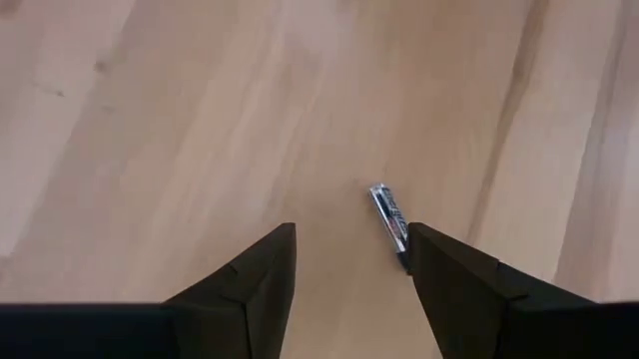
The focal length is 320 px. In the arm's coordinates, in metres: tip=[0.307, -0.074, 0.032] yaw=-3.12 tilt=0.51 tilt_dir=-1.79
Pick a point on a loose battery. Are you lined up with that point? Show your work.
Loose battery: pixel (390, 217)
Where the gripper would land: (333, 237)
Gap right in the picture ≈ 0.026 m
Gap up in the picture ≈ 0.008 m
Picture right, in the arm's axes = (cos(yaw), sin(yaw)) = (cos(-3.12), sin(-3.12)) = (-1.000, -0.022)
Picture up, in the arm's axes = (-sin(yaw), cos(yaw)) = (0.022, -1.000)
Move = gap right · picture right + gap up · picture up = 0.026 · (-1.000, -0.022) + 0.008 · (0.022, -1.000) = (-0.026, -0.009) m
New position = tip + move = (0.307, -0.074) + (-0.026, -0.009) = (0.281, -0.083) m
Distance to move = √((-0.026)² + (-0.009)²) = 0.028 m
Lined up (within 0.02 m)? 0.028 ≥ 0.02, so no
